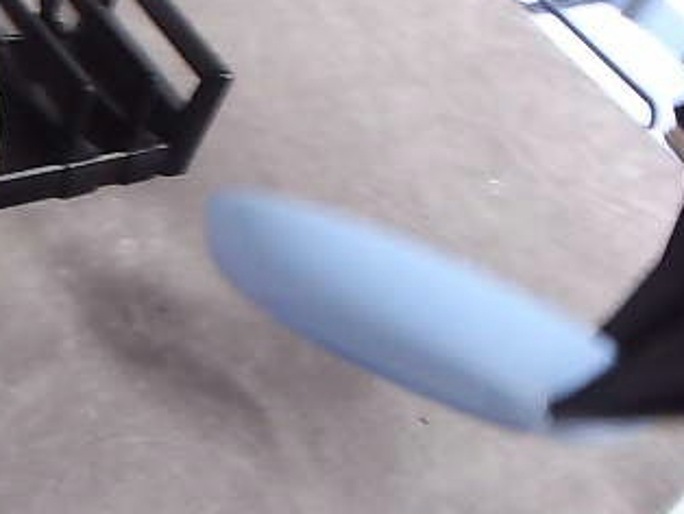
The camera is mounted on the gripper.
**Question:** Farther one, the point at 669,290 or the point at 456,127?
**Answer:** the point at 456,127

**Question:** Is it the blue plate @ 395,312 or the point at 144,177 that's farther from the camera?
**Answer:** the point at 144,177

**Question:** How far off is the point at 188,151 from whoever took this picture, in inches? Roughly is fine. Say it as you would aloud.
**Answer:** twenty-four inches

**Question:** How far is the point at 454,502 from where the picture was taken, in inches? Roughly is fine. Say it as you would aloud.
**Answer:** twenty-one inches

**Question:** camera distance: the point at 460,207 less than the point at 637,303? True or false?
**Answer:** false

